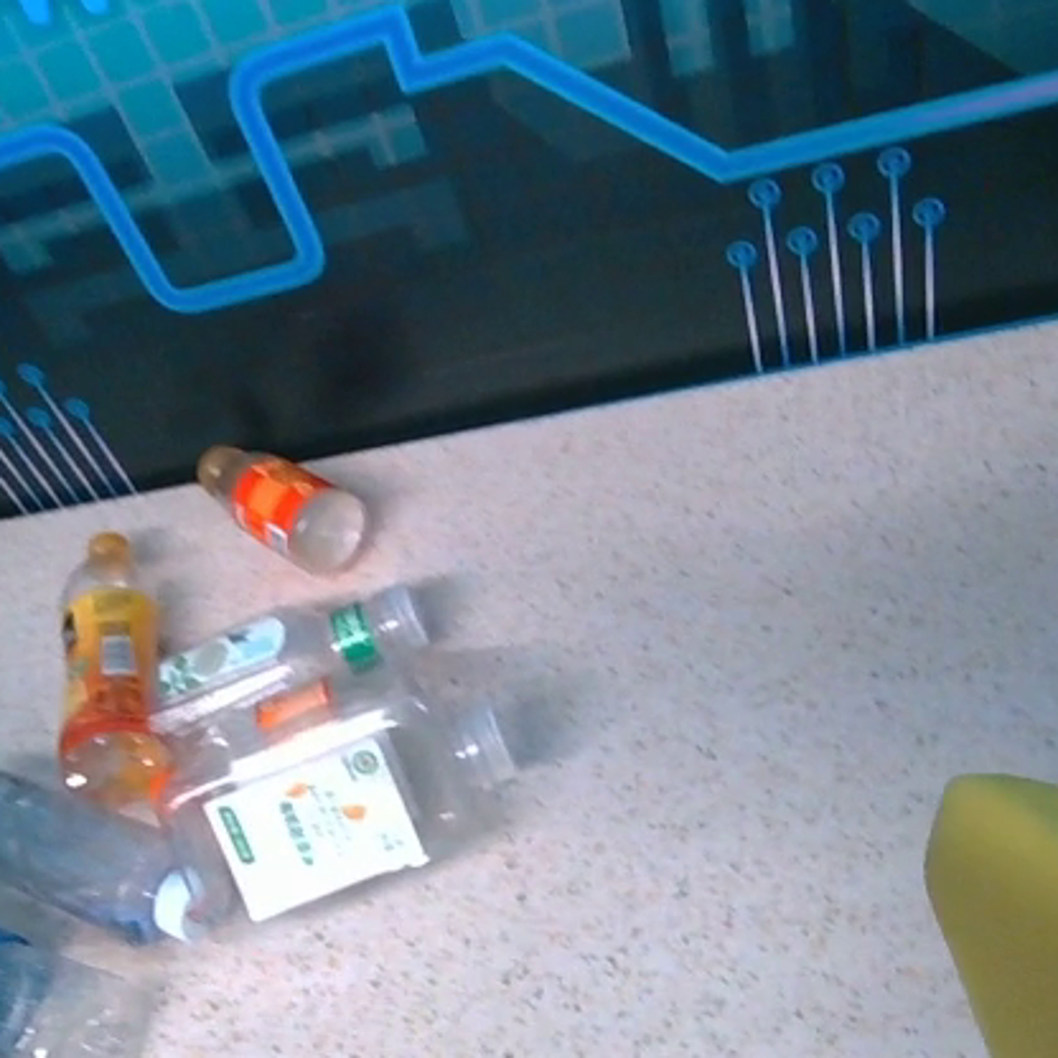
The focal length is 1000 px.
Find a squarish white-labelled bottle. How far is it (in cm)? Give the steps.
Position in the image: (329, 804)
Edge pixels: (177, 839), (497, 729)
Span in pixels = √((497 - 177)² + (839 - 729)²) = 338 px
Actual span ≈ 15.7 cm
Distance from the camera = focal length · actual span / span in pixels = 1000 · 15.7 / 338 = 46.4 cm
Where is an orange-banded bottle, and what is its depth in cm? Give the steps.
Position in the image: (273, 499)
Edge pixels: (261, 542), (303, 466)
Span in pixels = √((303 - 261)² + (542 - 466)²) = 87 px
Actual span ≈ 5.7 cm
Distance from the camera = focal length · actual span / span in pixels = 1000 · 5.7 / 87 = 65.5 cm
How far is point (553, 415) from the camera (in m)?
0.728
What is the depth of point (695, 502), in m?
0.609
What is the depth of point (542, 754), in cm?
51.8
